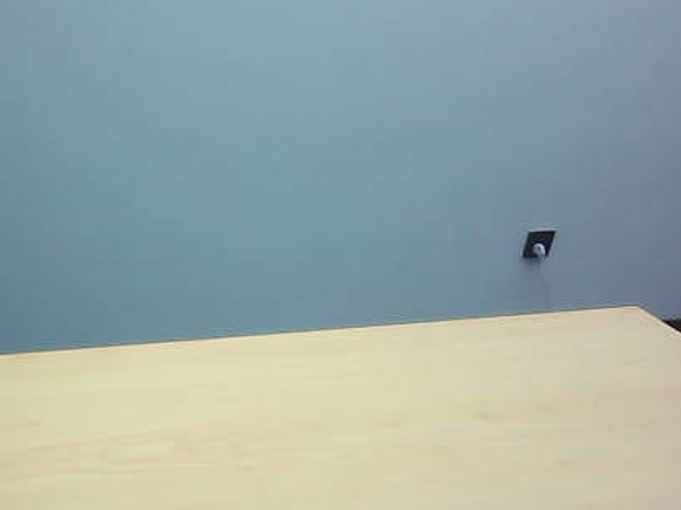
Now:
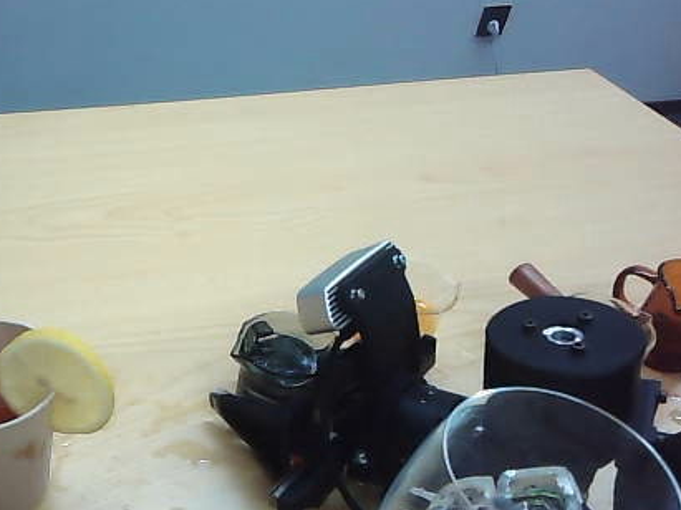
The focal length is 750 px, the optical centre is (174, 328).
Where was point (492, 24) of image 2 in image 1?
[538, 246]
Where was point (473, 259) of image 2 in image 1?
[536, 503]
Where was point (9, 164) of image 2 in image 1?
[83, 398]
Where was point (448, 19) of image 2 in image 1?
[491, 244]
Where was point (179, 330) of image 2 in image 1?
out of view
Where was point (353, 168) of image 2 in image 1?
[409, 404]
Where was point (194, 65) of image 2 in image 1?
[251, 285]
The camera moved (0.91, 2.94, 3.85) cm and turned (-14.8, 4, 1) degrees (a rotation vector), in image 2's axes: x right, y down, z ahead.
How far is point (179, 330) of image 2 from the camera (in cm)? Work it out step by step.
Match in image 1: out of view, so can't triangulate
Depth ≈ 53.3 cm
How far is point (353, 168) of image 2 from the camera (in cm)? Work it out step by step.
Match in image 1: (409, 404)
Lens distortion: small
Corrected for the turn = (409, 404) rotated by (14.8, -4, -1) degrees = (354, 206)
Disparity in y = 206 - 168 = 38 px
Pixels from centre = 206 - 328 = -122 px
Depth = (focal length * move down - pixels from centre * move ahead) / disparity = (750 * 2.94 - (-122) * 3.85) / 38 = (2205 - (-469.7)) / 38 = 2674.7 / 38 = 70.4 cm
